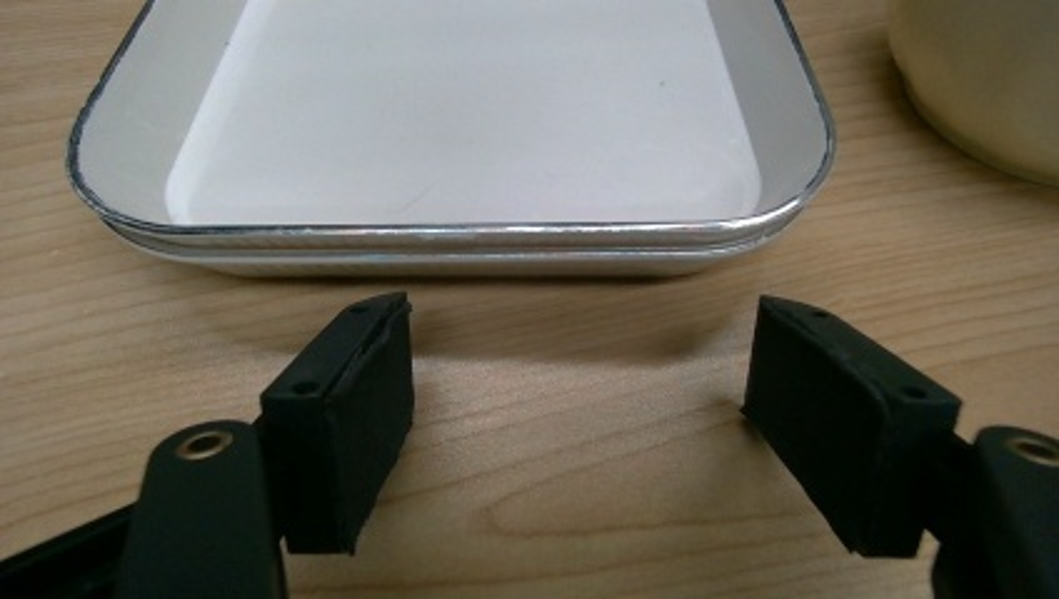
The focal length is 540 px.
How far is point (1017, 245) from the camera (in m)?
0.13
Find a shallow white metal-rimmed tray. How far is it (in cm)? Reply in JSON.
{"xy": [313, 136], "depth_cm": 13.6}
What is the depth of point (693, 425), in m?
0.10
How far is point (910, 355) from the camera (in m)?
0.11
